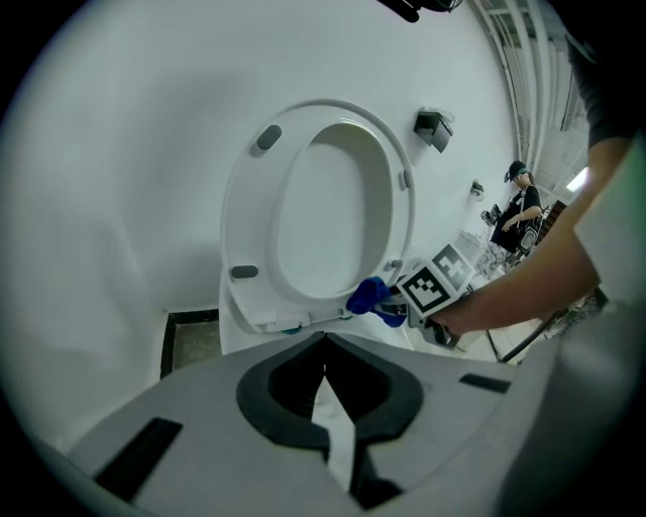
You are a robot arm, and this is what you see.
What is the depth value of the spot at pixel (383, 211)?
11.5 inches
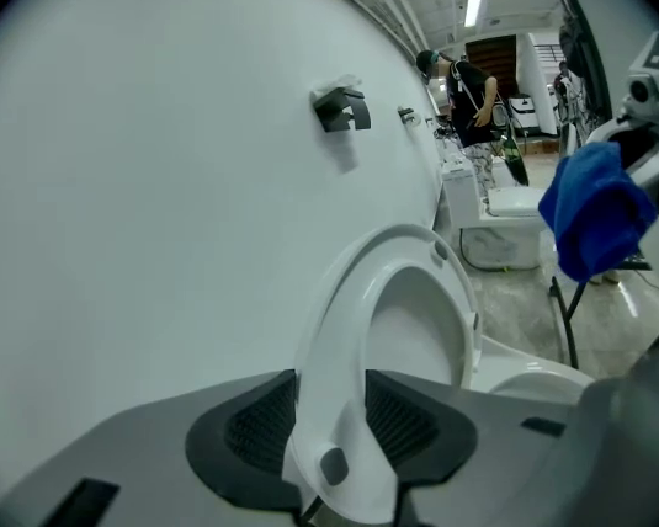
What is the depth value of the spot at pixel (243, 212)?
13.2 inches
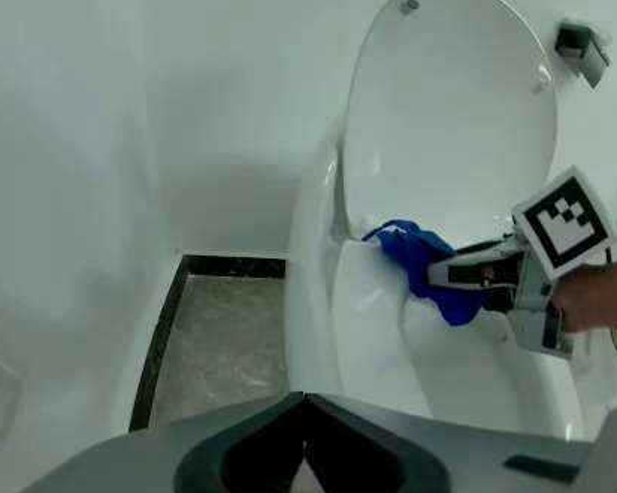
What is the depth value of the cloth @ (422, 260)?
9.3 inches
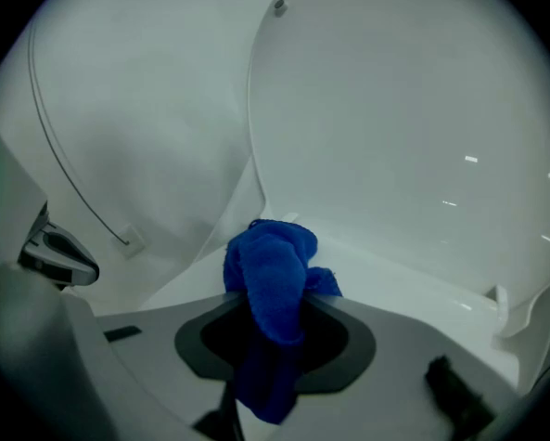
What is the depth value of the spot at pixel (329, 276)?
4.2 inches
